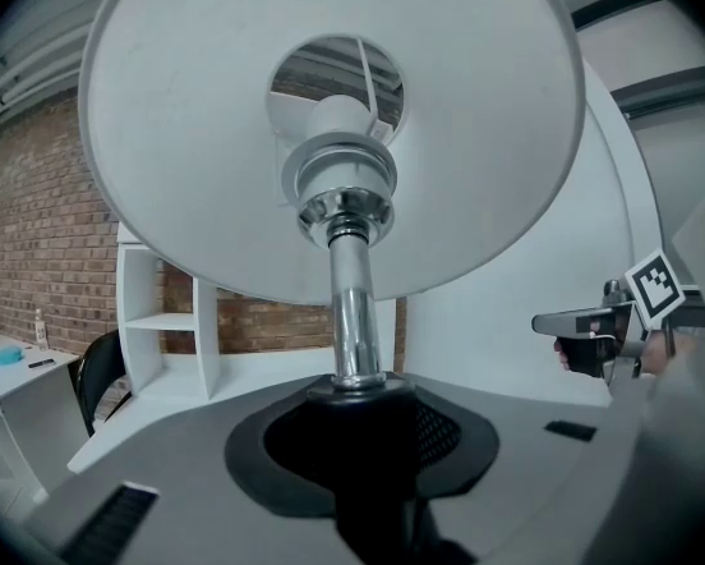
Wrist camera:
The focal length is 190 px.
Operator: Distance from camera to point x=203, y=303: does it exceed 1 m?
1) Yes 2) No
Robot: 2)
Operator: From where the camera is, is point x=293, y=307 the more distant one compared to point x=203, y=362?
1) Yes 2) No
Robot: 1)
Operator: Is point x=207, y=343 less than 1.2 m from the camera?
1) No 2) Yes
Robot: 2)
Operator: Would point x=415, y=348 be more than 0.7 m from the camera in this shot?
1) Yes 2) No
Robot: 1)
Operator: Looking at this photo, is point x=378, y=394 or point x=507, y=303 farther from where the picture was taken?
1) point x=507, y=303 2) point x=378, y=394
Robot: 1)
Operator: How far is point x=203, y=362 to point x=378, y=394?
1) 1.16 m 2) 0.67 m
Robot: 2)
